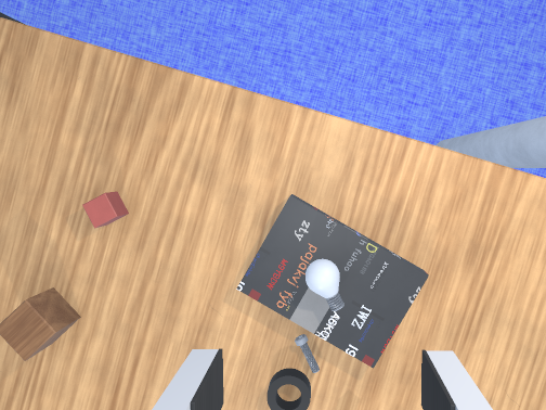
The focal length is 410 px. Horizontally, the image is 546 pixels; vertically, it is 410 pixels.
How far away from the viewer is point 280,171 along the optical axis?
1.646 feet

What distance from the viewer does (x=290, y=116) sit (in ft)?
1.621

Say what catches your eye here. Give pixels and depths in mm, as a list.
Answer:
- book (363, 281): 474 mm
- cube (37, 323): 501 mm
- bulb (325, 282): 441 mm
- bolt (307, 351): 506 mm

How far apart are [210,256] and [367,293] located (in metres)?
0.197

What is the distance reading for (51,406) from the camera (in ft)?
1.853

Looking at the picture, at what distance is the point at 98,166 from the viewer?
20.83 inches

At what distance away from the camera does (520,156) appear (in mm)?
689

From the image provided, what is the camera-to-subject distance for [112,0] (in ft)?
4.322

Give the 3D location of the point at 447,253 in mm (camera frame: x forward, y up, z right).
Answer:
(486, -58, 215)

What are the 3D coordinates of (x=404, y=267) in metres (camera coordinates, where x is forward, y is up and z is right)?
(0.467, -0.072, 0.154)

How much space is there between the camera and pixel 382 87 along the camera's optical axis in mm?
1237

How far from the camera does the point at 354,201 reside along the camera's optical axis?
49.4 cm
